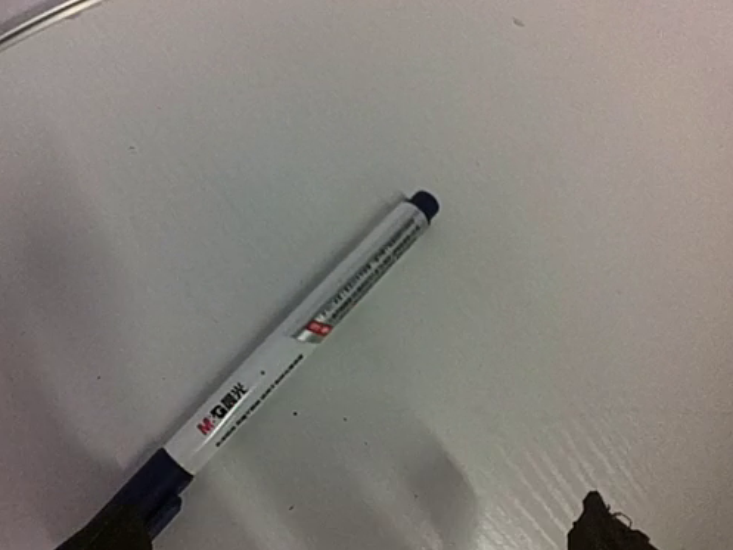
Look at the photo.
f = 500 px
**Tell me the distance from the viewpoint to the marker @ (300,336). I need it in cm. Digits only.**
12.7

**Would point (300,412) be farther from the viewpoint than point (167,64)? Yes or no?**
no

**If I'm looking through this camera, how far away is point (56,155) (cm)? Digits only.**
13.5

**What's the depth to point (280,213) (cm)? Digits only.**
14.2

